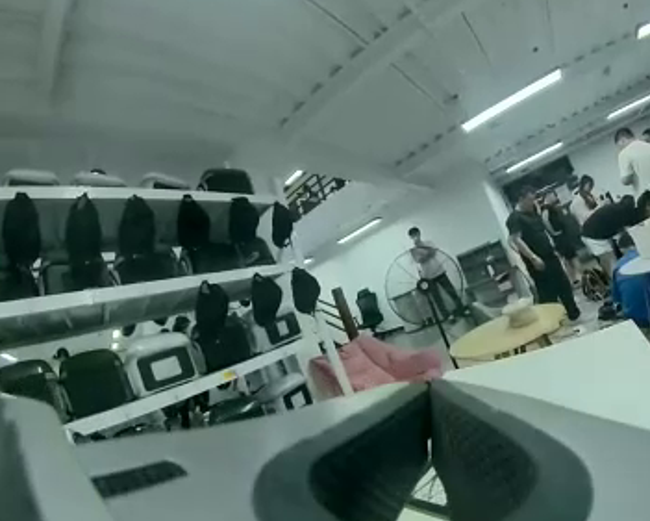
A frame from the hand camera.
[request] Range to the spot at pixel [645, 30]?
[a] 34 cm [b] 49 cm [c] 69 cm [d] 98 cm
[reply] [d] 98 cm
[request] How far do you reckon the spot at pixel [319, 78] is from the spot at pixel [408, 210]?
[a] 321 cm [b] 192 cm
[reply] [a] 321 cm
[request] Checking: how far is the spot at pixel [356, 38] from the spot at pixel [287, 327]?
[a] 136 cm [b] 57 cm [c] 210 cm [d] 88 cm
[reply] [c] 210 cm
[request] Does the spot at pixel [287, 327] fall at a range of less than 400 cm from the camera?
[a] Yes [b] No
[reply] [a] Yes
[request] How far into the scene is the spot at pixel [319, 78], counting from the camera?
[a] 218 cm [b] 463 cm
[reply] [a] 218 cm
